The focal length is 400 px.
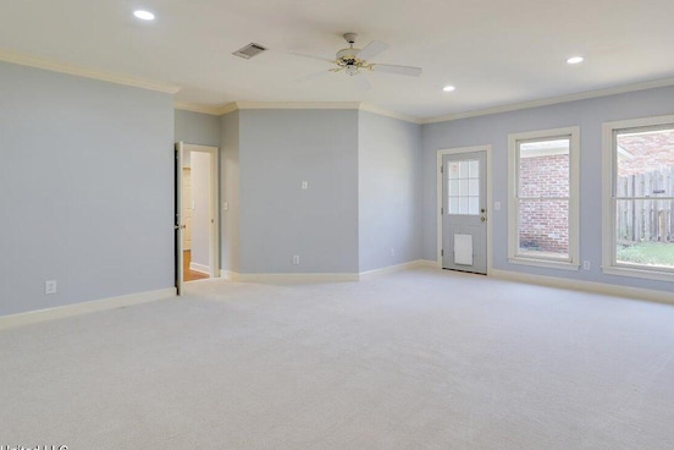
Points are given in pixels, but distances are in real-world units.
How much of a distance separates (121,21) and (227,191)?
129 inches

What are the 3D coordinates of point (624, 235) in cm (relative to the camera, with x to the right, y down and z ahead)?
(381, 14, 520)

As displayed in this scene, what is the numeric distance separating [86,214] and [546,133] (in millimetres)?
6125

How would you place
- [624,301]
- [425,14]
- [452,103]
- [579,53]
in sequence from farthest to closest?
[452,103] → [624,301] → [579,53] → [425,14]

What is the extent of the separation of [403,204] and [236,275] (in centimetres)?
305

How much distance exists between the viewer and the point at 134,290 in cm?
505

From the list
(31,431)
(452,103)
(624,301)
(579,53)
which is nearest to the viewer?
(31,431)

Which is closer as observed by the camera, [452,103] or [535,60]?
[535,60]

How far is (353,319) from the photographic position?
4.21 metres

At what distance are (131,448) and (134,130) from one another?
3.93 meters

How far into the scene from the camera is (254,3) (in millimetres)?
2953

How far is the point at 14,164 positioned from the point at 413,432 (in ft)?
14.6

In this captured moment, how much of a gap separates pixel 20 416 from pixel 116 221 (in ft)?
9.17

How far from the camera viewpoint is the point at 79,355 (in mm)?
3360

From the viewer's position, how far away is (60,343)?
12.0 ft

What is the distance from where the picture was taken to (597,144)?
5295 millimetres

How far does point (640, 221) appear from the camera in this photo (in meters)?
5.06

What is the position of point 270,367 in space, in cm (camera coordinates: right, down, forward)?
(-49, 105, 304)

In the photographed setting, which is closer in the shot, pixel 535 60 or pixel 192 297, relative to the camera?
pixel 535 60

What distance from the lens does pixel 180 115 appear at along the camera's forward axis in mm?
6117

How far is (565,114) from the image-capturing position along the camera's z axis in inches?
220

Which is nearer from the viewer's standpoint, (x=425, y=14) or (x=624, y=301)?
(x=425, y=14)

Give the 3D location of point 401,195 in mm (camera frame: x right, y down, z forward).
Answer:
(1130, -528, 7031)
